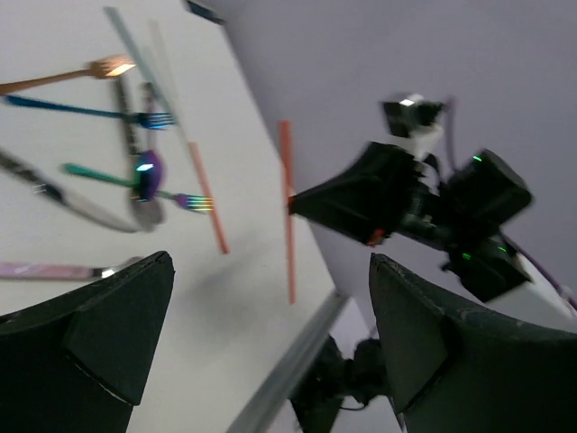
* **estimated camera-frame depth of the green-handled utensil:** 54 centimetres
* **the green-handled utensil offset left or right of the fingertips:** left: 12 centimetres
